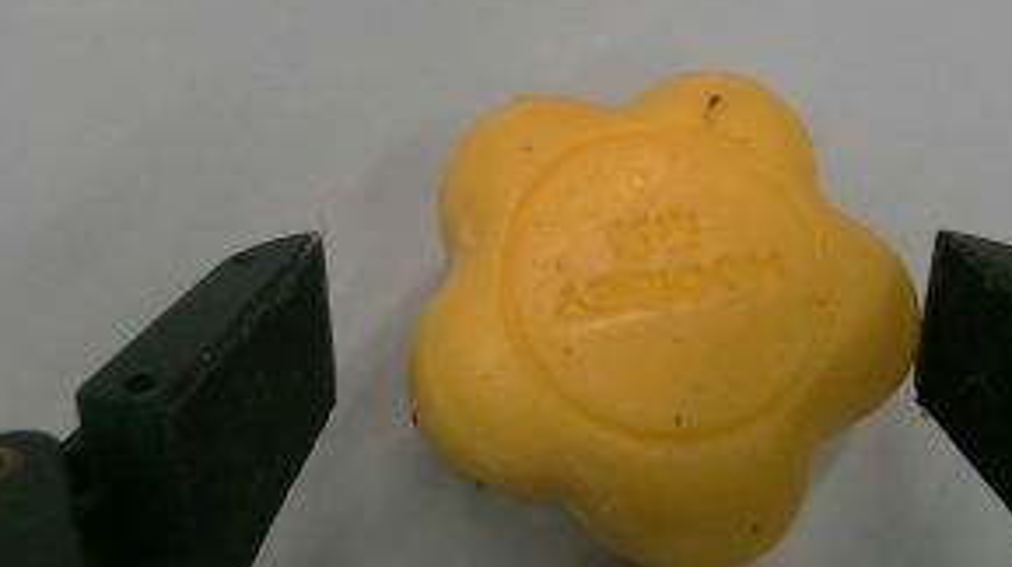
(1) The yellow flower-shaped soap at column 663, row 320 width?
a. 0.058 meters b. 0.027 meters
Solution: a
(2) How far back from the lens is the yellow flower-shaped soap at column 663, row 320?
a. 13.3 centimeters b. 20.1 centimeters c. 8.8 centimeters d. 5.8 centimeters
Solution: c
